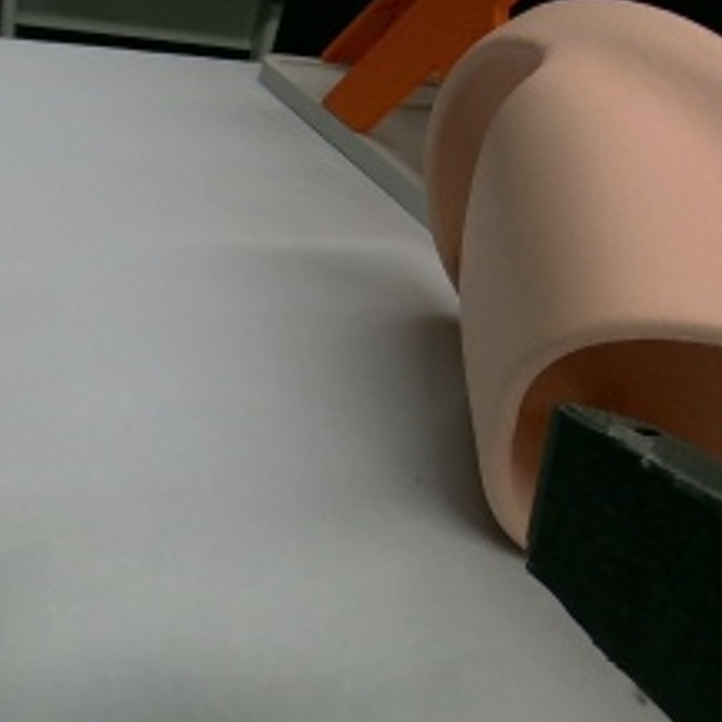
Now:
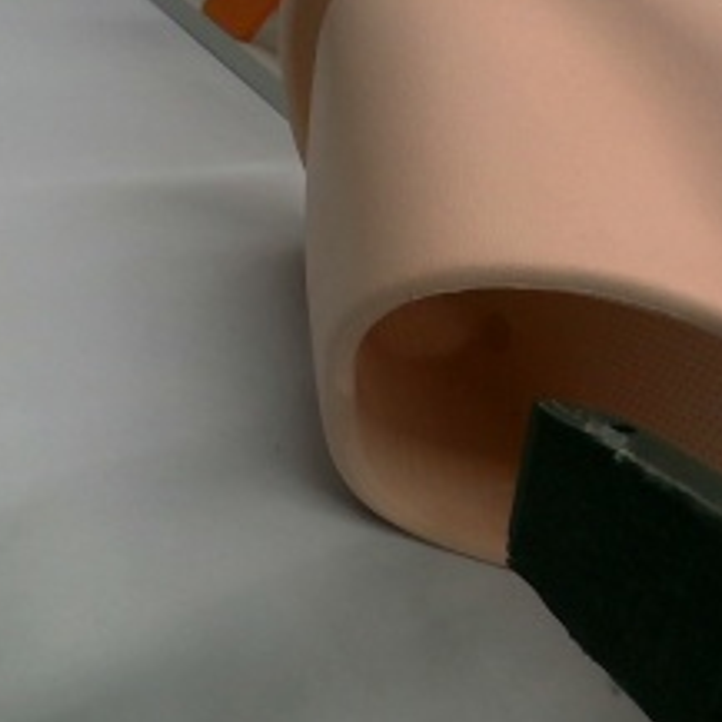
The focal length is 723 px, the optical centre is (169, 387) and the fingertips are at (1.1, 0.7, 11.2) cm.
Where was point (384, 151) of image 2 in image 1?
[557, 229]
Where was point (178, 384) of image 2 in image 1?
[326, 419]
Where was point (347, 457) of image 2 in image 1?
[498, 490]
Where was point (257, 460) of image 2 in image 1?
[399, 489]
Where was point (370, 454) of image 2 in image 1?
[518, 488]
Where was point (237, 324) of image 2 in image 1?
[375, 374]
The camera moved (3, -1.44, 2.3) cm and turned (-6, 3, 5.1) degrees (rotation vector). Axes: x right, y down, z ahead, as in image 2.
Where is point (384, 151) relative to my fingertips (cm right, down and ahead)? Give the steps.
Match in image 1: (557, 229)
Lens distortion: small
Without the rotation = (557, 229) rotated by (6, -3, -5.1) degrees = (502, 120)
Shift in x = 502 - 384 = 118 px
Pixels from centre = 502 - 169 = 333 px
Depth = (focal length * move right - pixels from centre * move ahead) / shift = (723 * 3 - 333 * 2.3) / 118 = (2169 - 765.9) / 118 = 1403.1 / 118 = 11.9 cm
Right of the camera = (x - centre x) * depth / focal length = (384 - 169) * 11.9 / 723 = 3.5 cm
Down from the camera = (y - centre y) * depth / focal length = (151 - 387) * 11.9 / 723 = -3.9 cm
Offset = (right, down, depth) - fingertips = (3.5, -3.9, 11.9) - (1.1, 0.7, 11.2) = (2.4, -4.6, 0.7) cm
If I closed now, would that point be between the fingertips? no
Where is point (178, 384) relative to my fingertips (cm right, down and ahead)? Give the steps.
Match in image 1: (326, 419)
Lens distortion: small
Without the rotation = (326, 419) rotated by (6, -3, -5.1) degrees = (286, 331)
Shift in x = 286 - 178 = 108 px
Pixels from centre = 286 - 169 = 117 px
Depth = (focal length * move right - pixels from centre * move ahead) / shift = (723 * 3 - 117 * 2.3) / 108 = (2169 - 269.1) / 108 = 1899.9 / 108 = 17.6 cm
Right of the camera = (x - centre x) * depth / focal length = (178 - 169) * 17.6 / 723 = 0.2 cm
Down from the camera = (y - centre y) * depth / focal length = (384 - 387) * 17.6 / 723 = -0.1 cm
Offset = (right, down, depth) - fingertips = (0.2, -0.1, 17.6) - (1.1, 0.7, 11.2) = (-0.9, -0.8, 6.4) cm
If I closed now, would that point be between the fingertips? no
